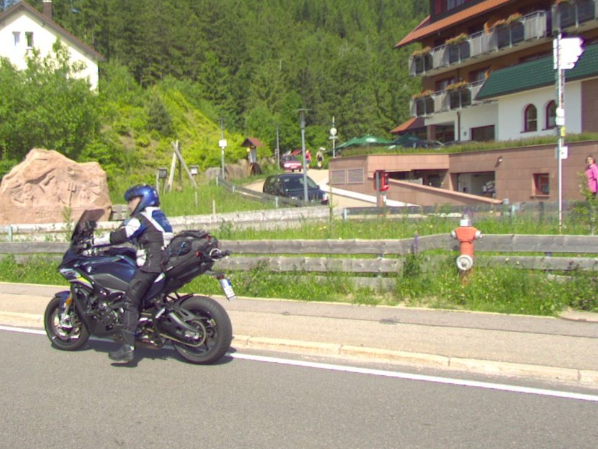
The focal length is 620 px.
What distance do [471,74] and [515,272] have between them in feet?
125

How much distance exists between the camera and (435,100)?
145 feet

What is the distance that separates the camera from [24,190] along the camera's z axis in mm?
17319

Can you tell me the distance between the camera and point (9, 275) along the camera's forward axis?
10.6m

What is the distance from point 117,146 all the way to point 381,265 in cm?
2506

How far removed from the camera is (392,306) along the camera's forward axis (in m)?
8.03

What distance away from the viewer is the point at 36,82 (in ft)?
79.5

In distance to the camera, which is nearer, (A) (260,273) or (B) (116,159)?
(A) (260,273)

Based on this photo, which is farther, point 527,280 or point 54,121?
point 54,121

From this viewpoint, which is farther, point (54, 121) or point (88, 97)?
point (88, 97)

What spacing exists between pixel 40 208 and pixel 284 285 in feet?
46.8

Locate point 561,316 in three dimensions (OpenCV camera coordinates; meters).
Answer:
(2.80, 0.96, 7.38)

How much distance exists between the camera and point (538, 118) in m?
29.6

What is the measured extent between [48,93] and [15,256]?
1362 cm

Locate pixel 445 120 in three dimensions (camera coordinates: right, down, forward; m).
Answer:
(10.19, -7.22, 46.17)

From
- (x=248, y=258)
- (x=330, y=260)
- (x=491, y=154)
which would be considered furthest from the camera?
(x=491, y=154)

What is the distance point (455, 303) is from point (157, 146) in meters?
30.6

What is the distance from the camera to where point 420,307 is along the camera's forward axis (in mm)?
7833

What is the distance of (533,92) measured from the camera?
29870 millimetres

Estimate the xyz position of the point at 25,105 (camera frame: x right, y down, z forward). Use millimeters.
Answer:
(-11508, -4884, 24458)

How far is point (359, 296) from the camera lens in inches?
331

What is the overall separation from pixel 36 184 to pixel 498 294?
14124mm

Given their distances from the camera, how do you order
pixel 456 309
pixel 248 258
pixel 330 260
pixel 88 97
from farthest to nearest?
pixel 88 97 → pixel 330 260 → pixel 456 309 → pixel 248 258
